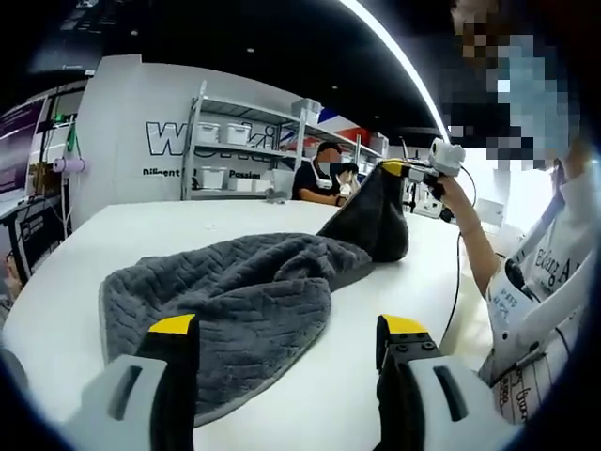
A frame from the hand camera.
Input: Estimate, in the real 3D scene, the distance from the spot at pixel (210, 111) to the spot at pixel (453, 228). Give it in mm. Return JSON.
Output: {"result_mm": 3001}
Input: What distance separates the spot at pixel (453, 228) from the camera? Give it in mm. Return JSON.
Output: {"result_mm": 1100}
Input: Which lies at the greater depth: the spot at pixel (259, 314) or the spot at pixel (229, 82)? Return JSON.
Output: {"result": "spot at pixel (229, 82)"}
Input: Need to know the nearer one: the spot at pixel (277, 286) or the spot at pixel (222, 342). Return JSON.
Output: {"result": "spot at pixel (222, 342)"}
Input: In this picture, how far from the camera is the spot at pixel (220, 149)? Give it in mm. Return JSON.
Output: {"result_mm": 2546}
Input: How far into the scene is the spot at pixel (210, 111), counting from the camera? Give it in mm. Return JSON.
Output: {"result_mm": 2204}
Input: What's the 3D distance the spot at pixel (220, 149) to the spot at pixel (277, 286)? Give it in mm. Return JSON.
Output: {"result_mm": 2795}
